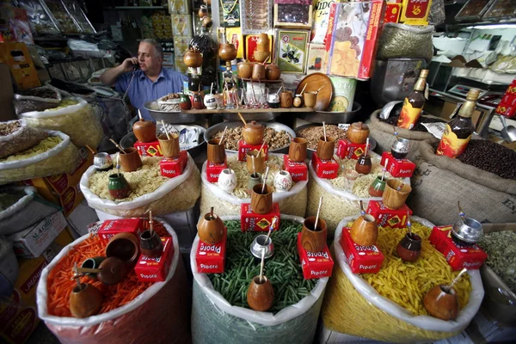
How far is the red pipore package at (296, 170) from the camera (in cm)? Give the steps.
Edge pixels: (284, 155), (306, 180)
Physical span: about 20.6 cm
Span in the image = sqrt((306 - 284)^2 + (180 - 155)^2) = 33 px
Focal length: about 240 px
Distance from the camera = focal length * physical span / span in the image = 240 * 20.6 / 33 = 149.8 cm
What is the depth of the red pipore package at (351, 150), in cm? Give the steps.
Edge pixels: (336, 149), (365, 149)
Physical span: about 20.5 cm
Span in the image = 365 - 336 = 29 px
Distance from the camera = focal length * physical span / span in the image = 240 * 20.5 / 29 = 169.7 cm
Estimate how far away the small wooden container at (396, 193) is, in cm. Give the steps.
Edge pixels: (401, 180), (387, 207)
Physical span: about 15.6 cm
Span in the image = sqrt((401 - 387)^2 + (207 - 180)^2) = 30 px
Distance from the camera = focal length * physical span / span in the image = 240 * 15.6 / 30 = 124.8 cm
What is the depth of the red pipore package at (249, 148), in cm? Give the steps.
Edge pixels: (237, 151), (268, 150)
Physical span: about 20.5 cm
Span in the image = sqrt((268 - 237)^2 + (151 - 150)^2) = 31 px
Distance from the camera = focal length * physical span / span in the image = 240 * 20.5 / 31 = 158.7 cm
